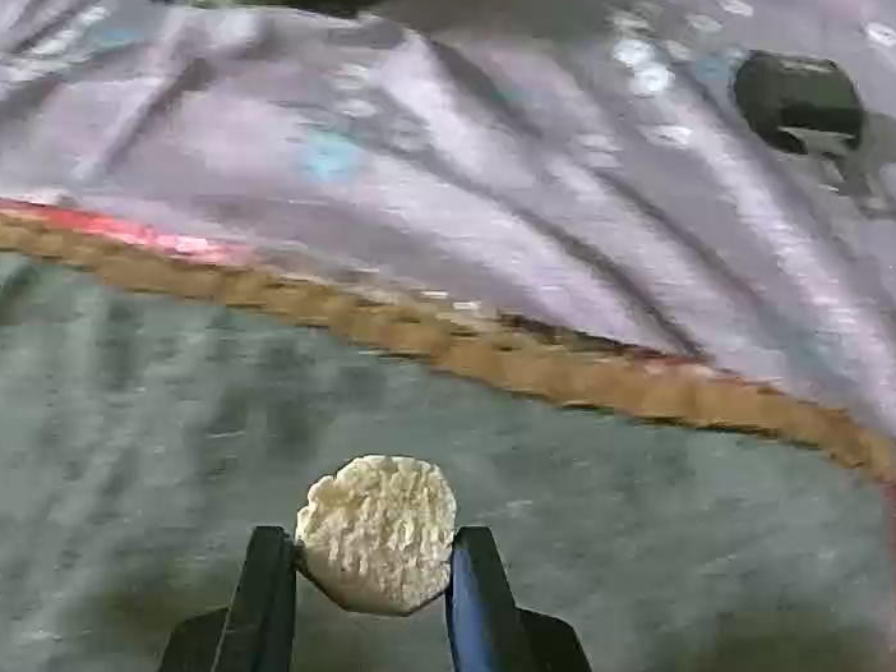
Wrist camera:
For this image, determine the depth of the purple flowered cloth at (529, 136). 278 millimeters
For this image, determine the depth of the pale bumpy fruit at (373, 521). 117 millimeters
Tell me how wide the pale bumpy fruit at (373, 521) is. 24 millimeters
